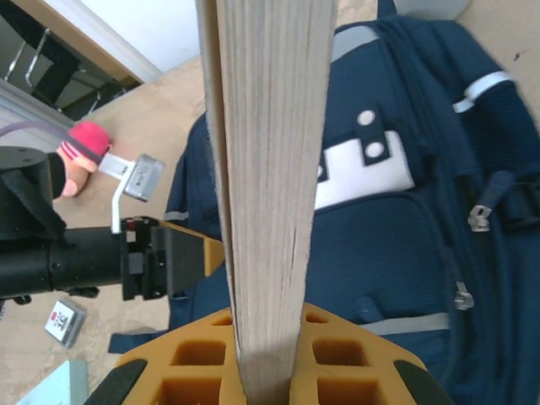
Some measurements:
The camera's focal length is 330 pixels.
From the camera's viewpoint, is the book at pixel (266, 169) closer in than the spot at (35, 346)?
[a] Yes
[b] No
a
